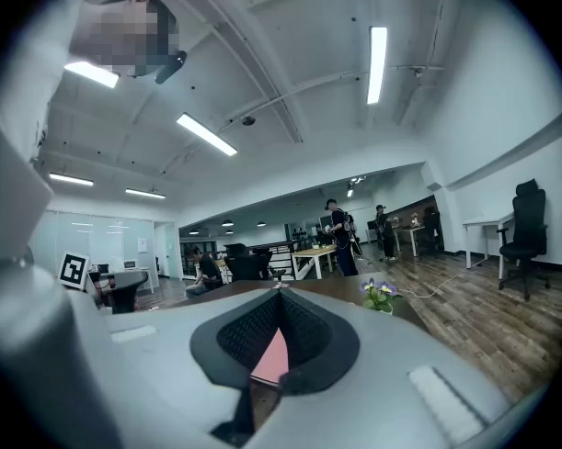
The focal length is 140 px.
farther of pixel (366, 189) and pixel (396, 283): Pixel (366, 189)
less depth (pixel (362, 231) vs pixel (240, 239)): Pixel (362, 231)
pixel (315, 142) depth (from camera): 9.5 ft
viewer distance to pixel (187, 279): 14.9 ft
